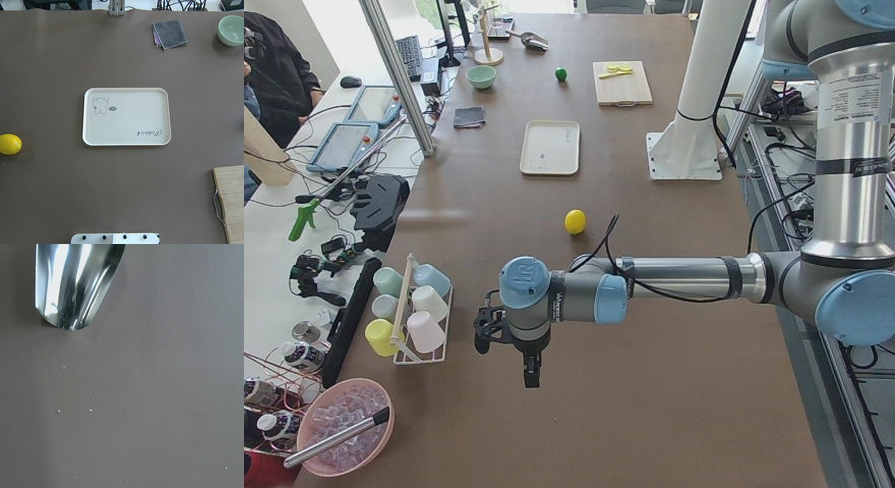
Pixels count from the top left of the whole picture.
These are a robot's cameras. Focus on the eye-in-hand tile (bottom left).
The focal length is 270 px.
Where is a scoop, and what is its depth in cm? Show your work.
Location: (74, 279)
Opposite edges: (35, 287), (108, 287)
Apparent span = 108 - 35 = 73 px
True span ≈ 8.5 cm
Depth = focal length · true span / apparent span = 270 · 8.5 / 73 = 31.4 cm
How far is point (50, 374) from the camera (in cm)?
33.3
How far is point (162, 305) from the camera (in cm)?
33.5
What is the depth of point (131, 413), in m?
0.339
